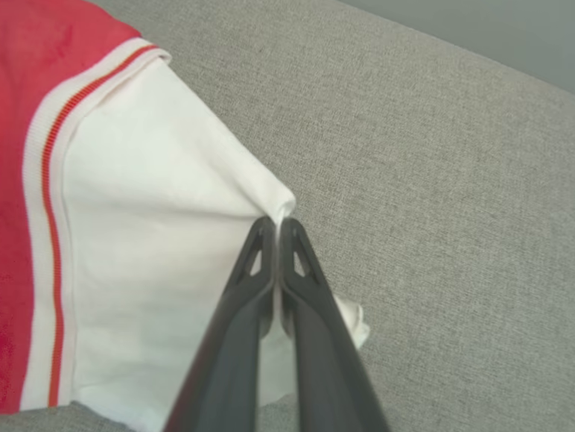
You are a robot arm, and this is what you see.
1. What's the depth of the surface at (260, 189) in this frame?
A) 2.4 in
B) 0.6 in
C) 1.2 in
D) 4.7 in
D)
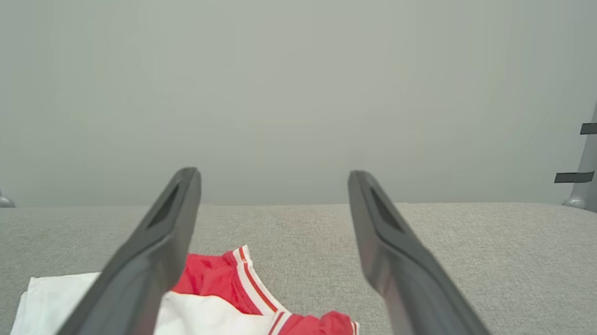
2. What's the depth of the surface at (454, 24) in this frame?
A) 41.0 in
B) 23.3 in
B)
